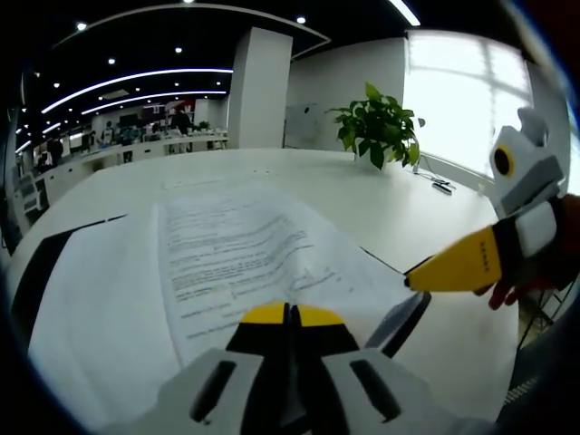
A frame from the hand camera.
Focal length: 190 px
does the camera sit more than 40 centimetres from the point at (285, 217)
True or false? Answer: False.
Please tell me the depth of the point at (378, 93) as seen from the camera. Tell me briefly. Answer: 64.6 centimetres, roughly.
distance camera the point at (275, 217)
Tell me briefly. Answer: Approximately 24.3 centimetres.
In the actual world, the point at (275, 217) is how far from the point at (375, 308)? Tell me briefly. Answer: It comes to 16.4 centimetres.
